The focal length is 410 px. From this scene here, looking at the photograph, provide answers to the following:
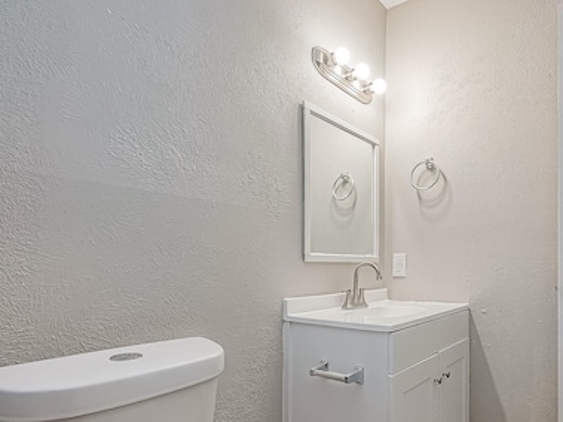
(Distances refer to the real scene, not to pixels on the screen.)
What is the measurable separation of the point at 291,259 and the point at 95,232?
0.68 meters

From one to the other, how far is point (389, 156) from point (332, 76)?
0.54 m

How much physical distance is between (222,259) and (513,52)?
1.49 m

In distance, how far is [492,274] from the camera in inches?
64.9

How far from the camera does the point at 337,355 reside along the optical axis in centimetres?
130

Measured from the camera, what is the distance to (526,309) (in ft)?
5.06

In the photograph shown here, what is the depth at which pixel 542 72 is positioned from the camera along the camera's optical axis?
1.59 m

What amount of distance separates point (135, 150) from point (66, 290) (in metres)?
0.38

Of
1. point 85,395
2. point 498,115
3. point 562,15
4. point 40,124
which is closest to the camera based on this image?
point 85,395

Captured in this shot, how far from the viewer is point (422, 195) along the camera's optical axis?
1.92 meters

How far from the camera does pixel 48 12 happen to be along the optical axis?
3.38ft

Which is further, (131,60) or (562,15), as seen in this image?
(562,15)

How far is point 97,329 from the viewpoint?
3.44 feet

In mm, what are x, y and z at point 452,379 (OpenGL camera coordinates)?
(679, -673, -1517)

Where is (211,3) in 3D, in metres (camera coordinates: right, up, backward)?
(-0.20, 0.63, -1.36)

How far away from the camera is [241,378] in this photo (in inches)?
52.0

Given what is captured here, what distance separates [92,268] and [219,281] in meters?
0.36

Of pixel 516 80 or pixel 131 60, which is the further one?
pixel 516 80

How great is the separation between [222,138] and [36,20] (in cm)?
51

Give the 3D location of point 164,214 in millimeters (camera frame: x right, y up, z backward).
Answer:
(-307, -14, -1193)

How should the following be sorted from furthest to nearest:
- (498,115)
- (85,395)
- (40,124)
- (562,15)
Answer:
(498,115) > (562,15) > (40,124) > (85,395)

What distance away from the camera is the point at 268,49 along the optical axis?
1507 millimetres

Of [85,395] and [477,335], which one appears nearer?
[85,395]
